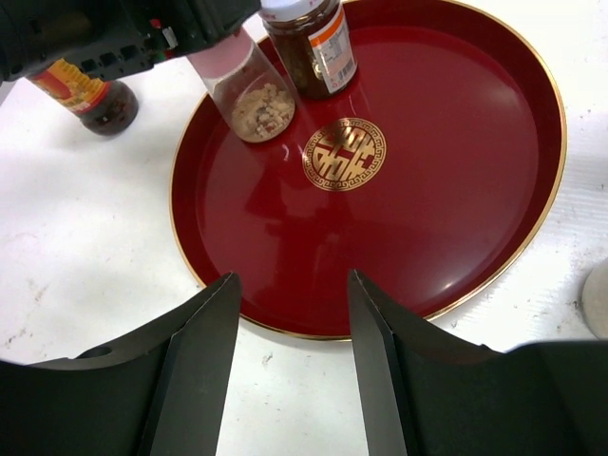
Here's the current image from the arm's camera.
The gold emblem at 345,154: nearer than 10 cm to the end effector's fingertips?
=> No
